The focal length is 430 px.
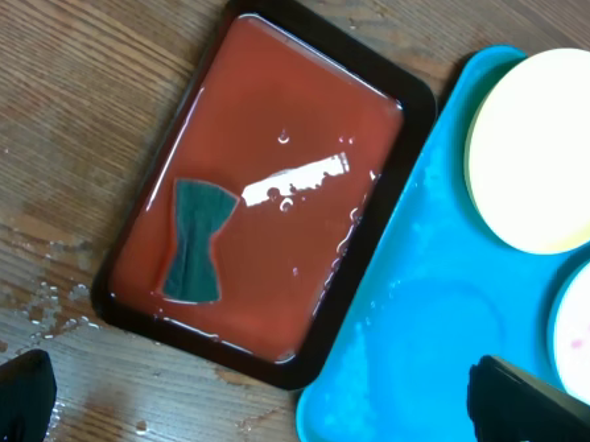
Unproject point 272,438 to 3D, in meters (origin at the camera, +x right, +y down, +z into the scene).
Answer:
(-0.021, 0.193, 0.377)

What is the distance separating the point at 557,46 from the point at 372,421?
40.5 cm

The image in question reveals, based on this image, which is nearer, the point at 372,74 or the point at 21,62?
the point at 21,62

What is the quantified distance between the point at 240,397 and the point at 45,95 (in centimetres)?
28.9

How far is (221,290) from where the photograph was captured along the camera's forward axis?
1.148 ft

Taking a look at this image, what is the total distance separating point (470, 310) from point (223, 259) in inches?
9.75

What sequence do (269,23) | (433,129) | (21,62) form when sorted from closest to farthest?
1. (21,62)
2. (269,23)
3. (433,129)

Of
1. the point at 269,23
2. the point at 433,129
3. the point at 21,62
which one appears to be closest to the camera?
the point at 21,62

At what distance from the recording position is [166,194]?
33.2 centimetres

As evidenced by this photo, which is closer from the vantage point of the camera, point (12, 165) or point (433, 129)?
point (12, 165)

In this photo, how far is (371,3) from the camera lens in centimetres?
37.8

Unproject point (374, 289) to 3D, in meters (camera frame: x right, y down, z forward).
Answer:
(0.071, 0.062, 0.395)

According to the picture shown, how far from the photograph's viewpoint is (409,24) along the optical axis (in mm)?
390

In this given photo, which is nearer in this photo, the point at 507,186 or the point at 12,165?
the point at 12,165

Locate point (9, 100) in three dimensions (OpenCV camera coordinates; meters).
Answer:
(-0.209, -0.088, 0.298)

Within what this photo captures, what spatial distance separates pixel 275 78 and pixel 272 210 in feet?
0.354

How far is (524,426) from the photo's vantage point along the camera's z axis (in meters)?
0.080

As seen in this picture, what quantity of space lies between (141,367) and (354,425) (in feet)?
0.661

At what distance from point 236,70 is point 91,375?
10.59 inches

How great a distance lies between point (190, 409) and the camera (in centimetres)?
35.3

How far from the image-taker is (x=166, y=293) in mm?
337

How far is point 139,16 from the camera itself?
321 mm

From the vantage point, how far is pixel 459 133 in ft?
1.350
